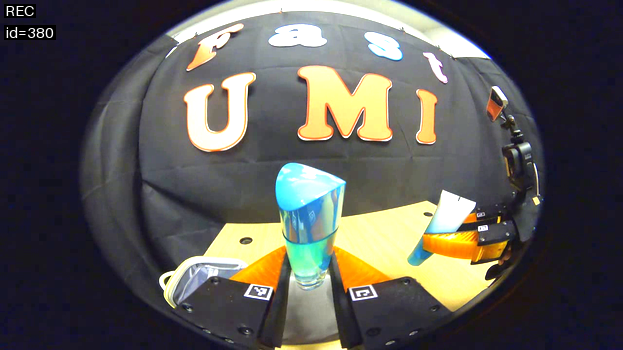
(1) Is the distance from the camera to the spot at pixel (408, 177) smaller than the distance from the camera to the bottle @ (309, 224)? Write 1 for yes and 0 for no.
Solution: 0
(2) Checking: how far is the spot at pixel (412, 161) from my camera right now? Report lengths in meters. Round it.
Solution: 0.63m
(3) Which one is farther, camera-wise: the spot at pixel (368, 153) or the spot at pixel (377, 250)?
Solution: the spot at pixel (368, 153)
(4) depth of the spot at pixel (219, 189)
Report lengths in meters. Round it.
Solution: 0.59m
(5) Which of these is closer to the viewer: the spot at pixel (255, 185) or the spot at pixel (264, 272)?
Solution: the spot at pixel (264, 272)
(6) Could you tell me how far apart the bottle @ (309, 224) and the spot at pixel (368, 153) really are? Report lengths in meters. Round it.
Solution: 0.60m
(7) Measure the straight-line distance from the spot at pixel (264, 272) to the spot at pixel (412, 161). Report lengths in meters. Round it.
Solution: 0.77m
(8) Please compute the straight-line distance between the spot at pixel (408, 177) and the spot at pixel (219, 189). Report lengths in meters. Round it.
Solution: 0.88m
